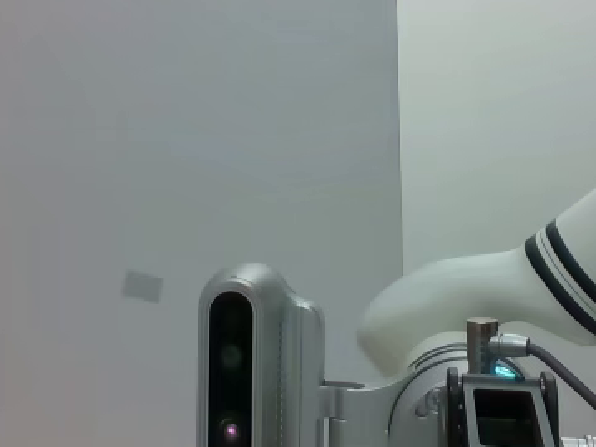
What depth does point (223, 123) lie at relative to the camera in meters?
0.795

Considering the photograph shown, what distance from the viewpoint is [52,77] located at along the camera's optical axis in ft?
2.649

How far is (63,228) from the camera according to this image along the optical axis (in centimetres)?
79.7

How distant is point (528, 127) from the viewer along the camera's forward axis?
2410mm

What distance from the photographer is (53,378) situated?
789 millimetres

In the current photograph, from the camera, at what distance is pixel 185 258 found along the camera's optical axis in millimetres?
789

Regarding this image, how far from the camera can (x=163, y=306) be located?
30.98 inches

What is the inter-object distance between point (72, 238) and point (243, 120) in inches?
6.48

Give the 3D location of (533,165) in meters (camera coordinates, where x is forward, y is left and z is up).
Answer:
(2.407, -0.555, 0.138)

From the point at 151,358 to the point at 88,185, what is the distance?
0.478 ft

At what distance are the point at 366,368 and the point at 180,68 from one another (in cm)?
27.6

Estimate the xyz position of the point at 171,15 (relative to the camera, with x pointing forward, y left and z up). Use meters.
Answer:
(0.805, 0.101, 0.167)

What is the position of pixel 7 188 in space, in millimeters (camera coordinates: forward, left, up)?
(803, 232, 28)

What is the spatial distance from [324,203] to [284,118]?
7.4cm

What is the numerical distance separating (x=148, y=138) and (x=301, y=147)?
0.122 m

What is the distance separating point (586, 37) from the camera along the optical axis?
2381mm

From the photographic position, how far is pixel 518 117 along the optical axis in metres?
2.413

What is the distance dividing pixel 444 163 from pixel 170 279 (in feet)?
5.654
